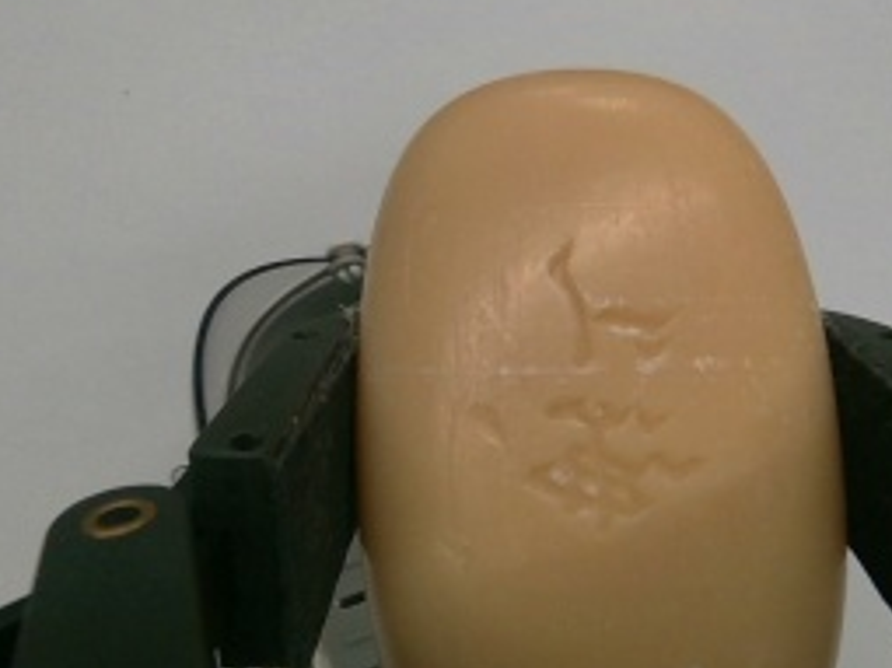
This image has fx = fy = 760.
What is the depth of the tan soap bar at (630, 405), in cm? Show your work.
True size ≈ 5.0 cm
Endpoints: (362, 411), (830, 402)
Size in pixels = √((830 − 362)² + (411 − 402)²) = 468 px
Depth = focal length × true size / size in pixels = 760 × 5.0 / 468 = 8.1 cm
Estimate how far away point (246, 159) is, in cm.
26.7
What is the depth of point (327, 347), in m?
0.087
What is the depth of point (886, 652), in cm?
19.5
